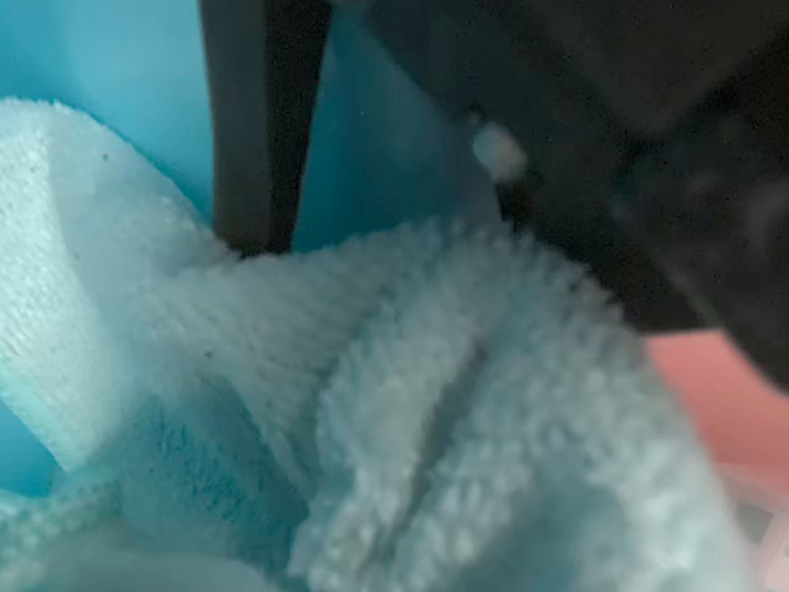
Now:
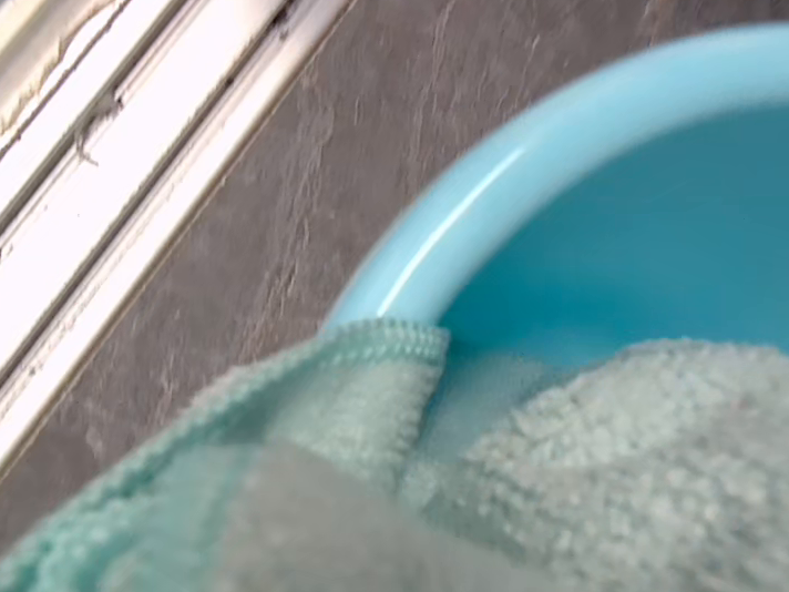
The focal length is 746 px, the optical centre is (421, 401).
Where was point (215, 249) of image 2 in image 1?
out of view
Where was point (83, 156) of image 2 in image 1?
out of view
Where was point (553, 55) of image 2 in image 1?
out of view
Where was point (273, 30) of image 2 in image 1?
out of view
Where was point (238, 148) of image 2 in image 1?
out of view
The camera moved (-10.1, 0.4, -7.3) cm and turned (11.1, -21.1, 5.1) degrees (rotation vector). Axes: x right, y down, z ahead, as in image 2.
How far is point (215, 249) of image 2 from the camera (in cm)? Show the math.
Match in image 1: out of view, so can't triangulate
Estimated depth ≈ 29.6 cm
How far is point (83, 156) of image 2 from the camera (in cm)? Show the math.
Match in image 1: out of view, so can't triangulate
Estimated depth ≈ 27.8 cm
